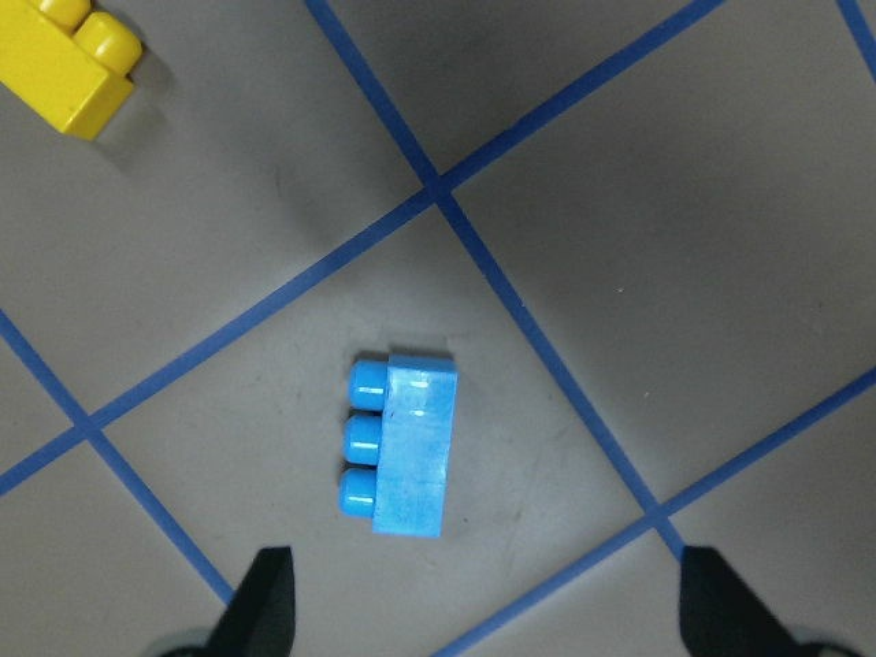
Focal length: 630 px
Input: Would it be a mistake to describe the yellow block near [69, 71] as being to the right of the blue block near [405, 441] in this photo?
Output: Yes
Input: To stack the blue block near [405, 441] on top of the yellow block near [69, 71], which way across the picture must the blue block near [405, 441] be moved, left or right?
Output: Left
Input: Sorting the blue block near [405, 441] and the yellow block near [69, 71] by pixel row counted from the top, largest first, which ends up first in the list: the blue block near [405, 441] or the yellow block near [69, 71]?
Output: The blue block
